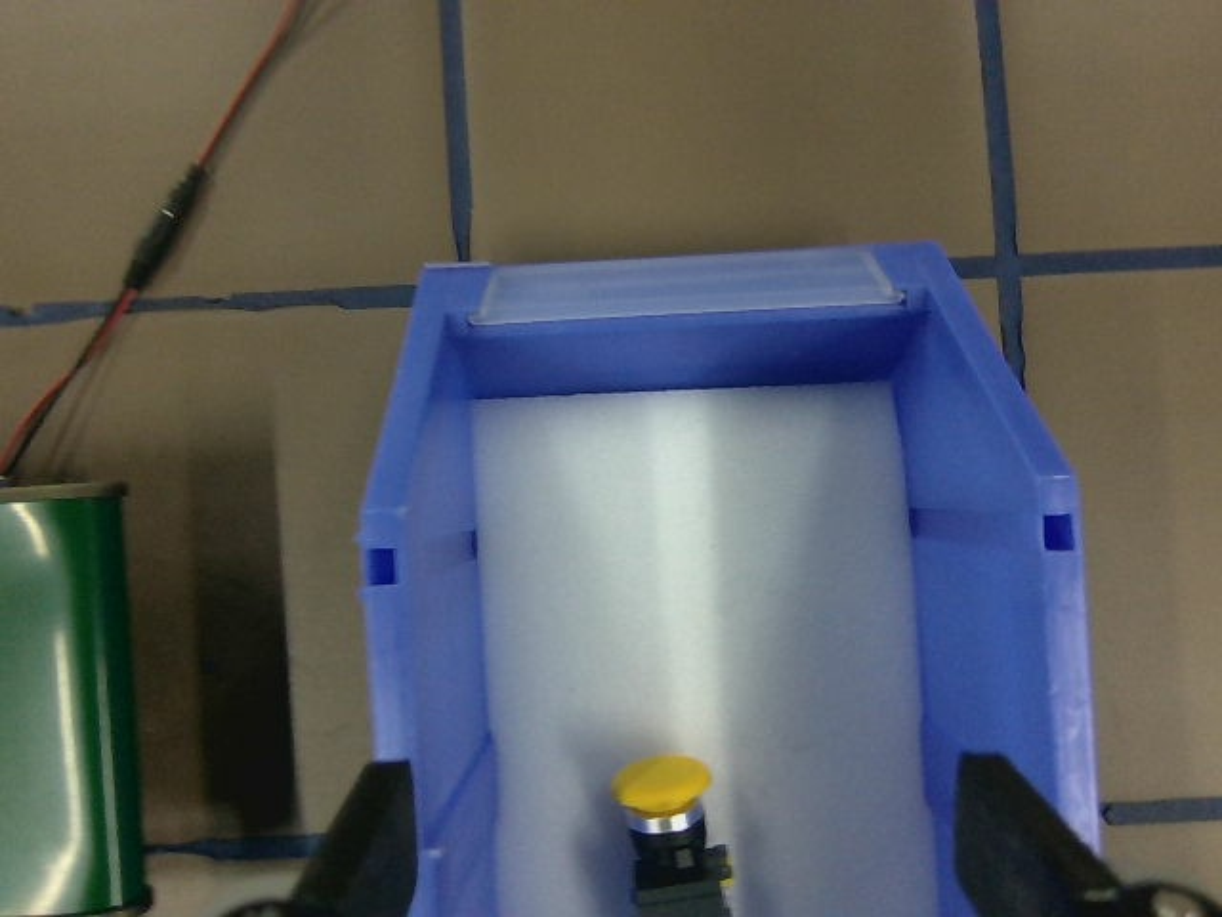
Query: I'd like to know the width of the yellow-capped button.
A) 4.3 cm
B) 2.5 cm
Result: B
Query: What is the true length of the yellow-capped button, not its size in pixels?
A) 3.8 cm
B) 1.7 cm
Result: A
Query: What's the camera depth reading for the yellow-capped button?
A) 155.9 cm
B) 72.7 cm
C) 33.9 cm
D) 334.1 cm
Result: C
